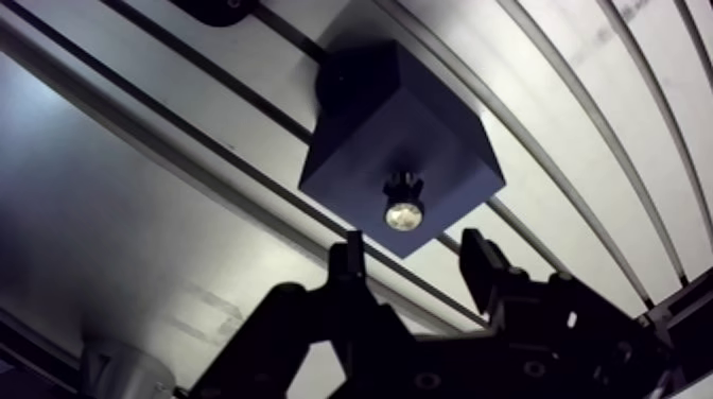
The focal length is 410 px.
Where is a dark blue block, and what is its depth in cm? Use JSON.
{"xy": [397, 126], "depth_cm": 17.6}
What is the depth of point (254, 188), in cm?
29.9
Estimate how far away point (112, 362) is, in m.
0.443
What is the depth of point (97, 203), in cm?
30.6
